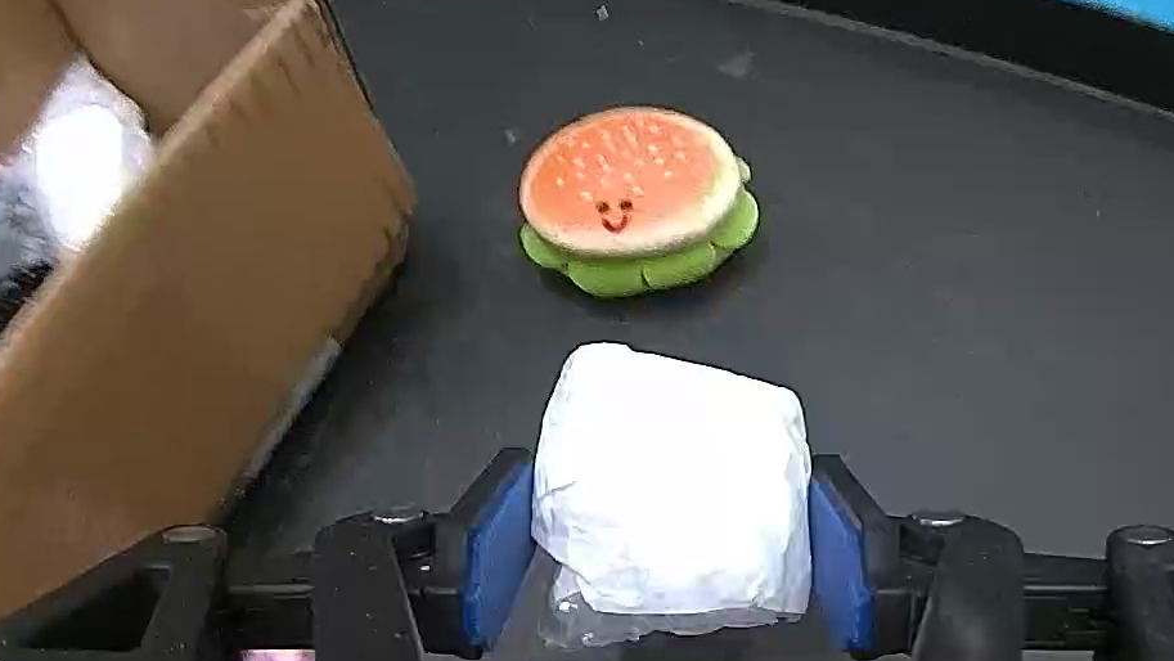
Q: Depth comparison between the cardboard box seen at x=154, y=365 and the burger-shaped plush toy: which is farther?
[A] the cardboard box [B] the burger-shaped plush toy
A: B
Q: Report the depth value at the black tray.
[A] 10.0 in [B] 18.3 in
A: A
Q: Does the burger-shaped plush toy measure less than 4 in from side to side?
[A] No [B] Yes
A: B
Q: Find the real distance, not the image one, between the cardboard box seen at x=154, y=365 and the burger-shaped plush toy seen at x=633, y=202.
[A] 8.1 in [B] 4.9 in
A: B
